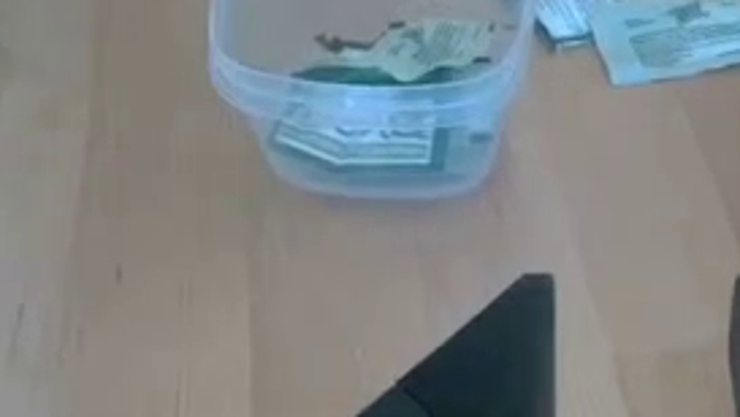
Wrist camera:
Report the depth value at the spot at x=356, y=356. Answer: 23.7 cm
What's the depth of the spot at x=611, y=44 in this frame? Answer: 29.2 cm
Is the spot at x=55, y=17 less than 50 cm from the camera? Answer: yep
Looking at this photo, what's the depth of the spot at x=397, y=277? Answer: 25.0 cm
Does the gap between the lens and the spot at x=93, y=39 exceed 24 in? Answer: nope
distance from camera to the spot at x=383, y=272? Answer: 25.1 cm
